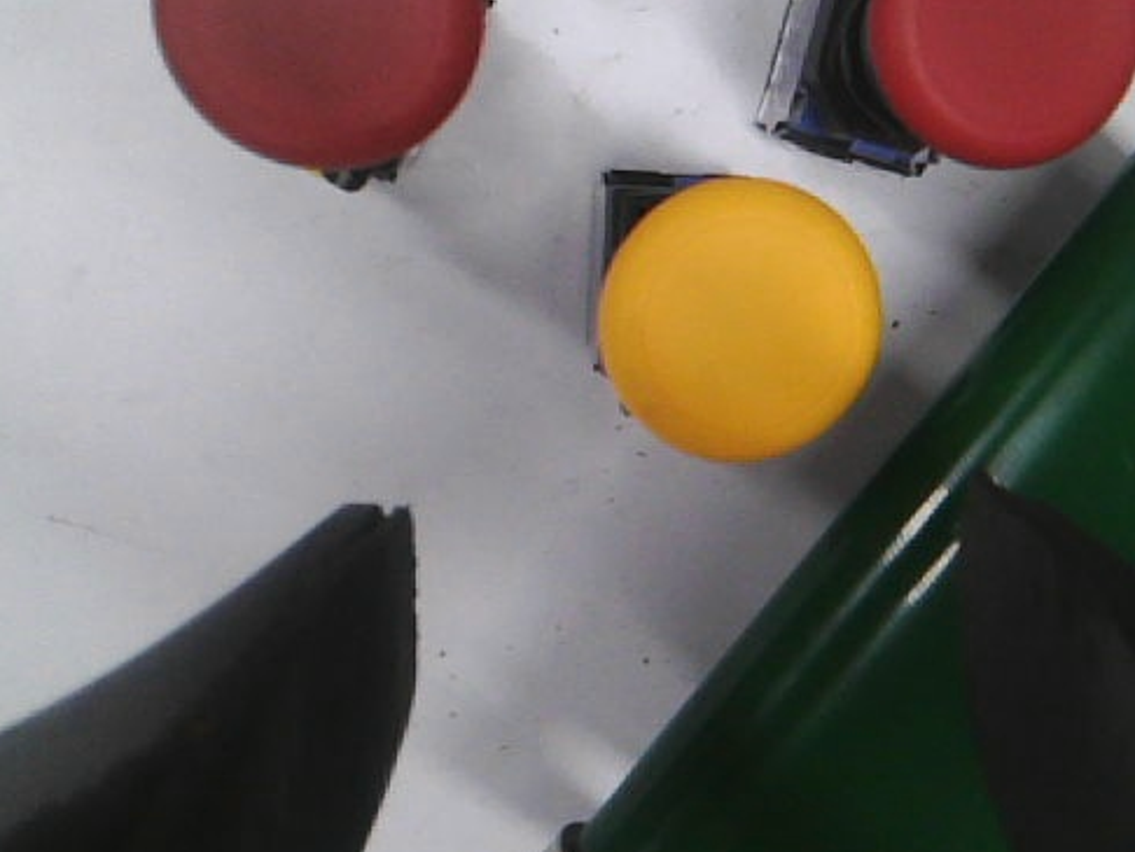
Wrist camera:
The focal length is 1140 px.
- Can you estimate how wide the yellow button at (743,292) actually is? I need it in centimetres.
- 3.8 cm
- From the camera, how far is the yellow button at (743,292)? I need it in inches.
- 5.9 in
